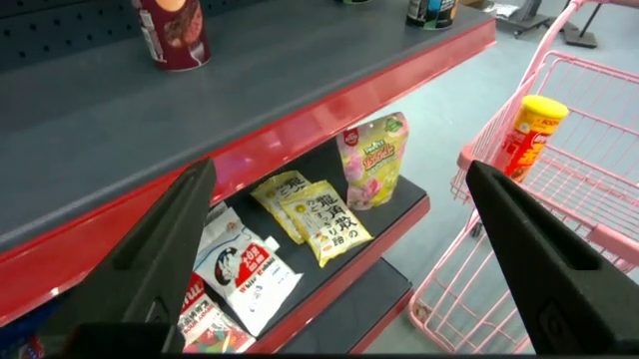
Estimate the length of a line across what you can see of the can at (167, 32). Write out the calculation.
Physical span ≈ 6.3 cm
Endpoints: (145, 37), (203, 26)
Span in pixels = √((203 - 145)² + (37 - 26)²) = 59 px
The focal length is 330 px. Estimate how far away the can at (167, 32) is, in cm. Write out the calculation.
Distance = focal length · physical span / span in pixels = 330 · 6.3 / 59 = 35.2 cm
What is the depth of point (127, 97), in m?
0.34
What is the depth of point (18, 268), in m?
0.21
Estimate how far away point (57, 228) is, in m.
0.22
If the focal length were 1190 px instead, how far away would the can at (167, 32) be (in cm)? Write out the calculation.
Distance = focal length · physical span / span in pixels = 1190 · 6.3 / 59 = 127.1 cm
